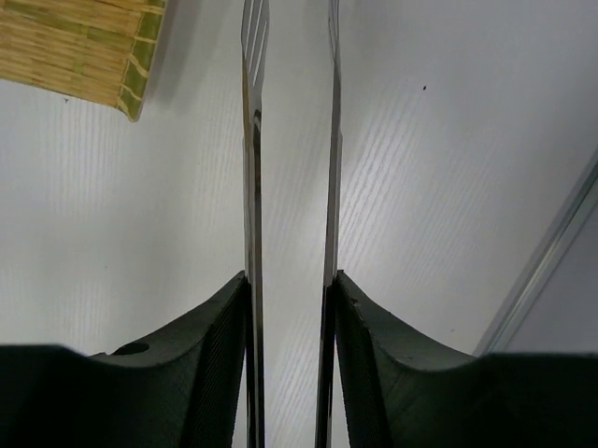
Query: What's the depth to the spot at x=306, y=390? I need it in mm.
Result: The camera depth at the spot at x=306, y=390 is 346 mm.
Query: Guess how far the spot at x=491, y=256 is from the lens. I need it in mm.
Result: The spot at x=491, y=256 lies at roughly 275 mm from the camera.
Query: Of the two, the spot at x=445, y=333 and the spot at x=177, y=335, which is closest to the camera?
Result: Between the spot at x=445, y=333 and the spot at x=177, y=335, the one closer to the camera is the spot at x=177, y=335.
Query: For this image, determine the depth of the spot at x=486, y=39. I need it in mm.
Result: Along the camera's viewing axis, the spot at x=486, y=39 is 220 mm out.
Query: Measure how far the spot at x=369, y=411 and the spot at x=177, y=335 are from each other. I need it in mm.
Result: The distance from the spot at x=369, y=411 to the spot at x=177, y=335 is 44 mm.
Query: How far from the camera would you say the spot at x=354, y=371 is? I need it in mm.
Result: In this image, the depth of the spot at x=354, y=371 is roughly 85 mm.
